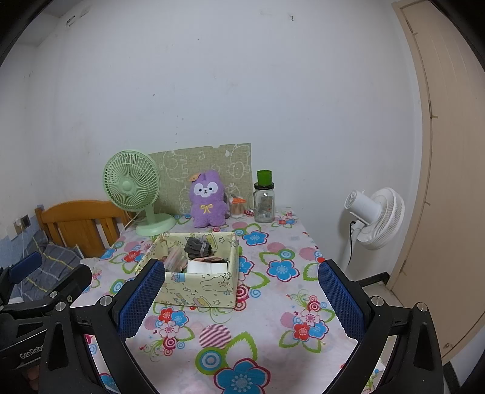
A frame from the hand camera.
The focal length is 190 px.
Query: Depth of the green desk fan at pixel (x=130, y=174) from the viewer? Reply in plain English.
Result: Measured from the camera, the green desk fan at pixel (x=130, y=174) is 51 cm away.
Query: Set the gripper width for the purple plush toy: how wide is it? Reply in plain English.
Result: To grasp the purple plush toy, the gripper must open about 12 cm.
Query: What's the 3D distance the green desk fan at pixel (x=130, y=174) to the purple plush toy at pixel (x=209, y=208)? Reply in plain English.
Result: The 3D distance between the green desk fan at pixel (x=130, y=174) and the purple plush toy at pixel (x=209, y=208) comes to 30 cm.
